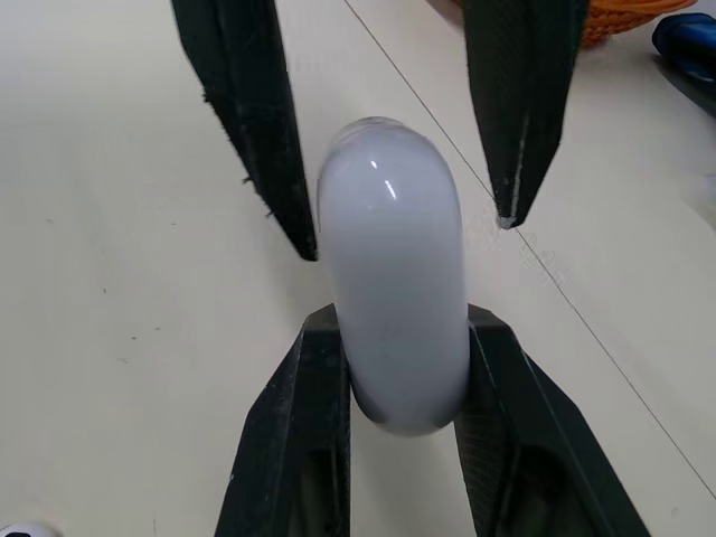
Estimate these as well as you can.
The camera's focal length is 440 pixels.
Q1. Depth estimate for point column 507, row 368, please.
A1. 6.9 cm

Q2. Distance from camera to point column 37, row 472 minus distance to point column 396, row 356: what is it?
A2. 8.3 cm

Q3. Compute the depth of point column 493, row 360 in camera coordinates.
A3. 7.0 cm

Q4. Camera-to-point column 307, row 328 range?
A4. 7.9 cm

Q5. From the camera, how far is point column 321, row 417?
A5. 6.4 cm

Q6. How much is the distance from point column 493, row 360 to point column 396, row 356?
A6. 1.7 cm

Q7. How distant is point column 507, row 368 from point column 307, row 328?
A7. 3.5 cm

